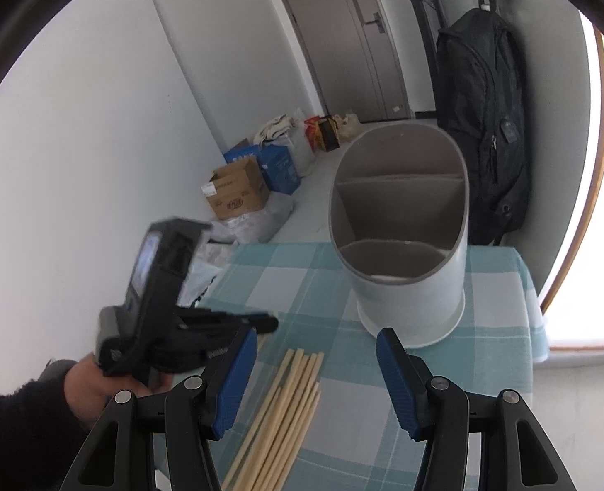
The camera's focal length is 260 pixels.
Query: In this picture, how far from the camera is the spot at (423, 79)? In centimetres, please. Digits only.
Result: 171
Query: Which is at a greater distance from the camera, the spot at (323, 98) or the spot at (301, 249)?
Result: spot at (323, 98)
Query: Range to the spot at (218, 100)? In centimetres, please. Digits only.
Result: 129
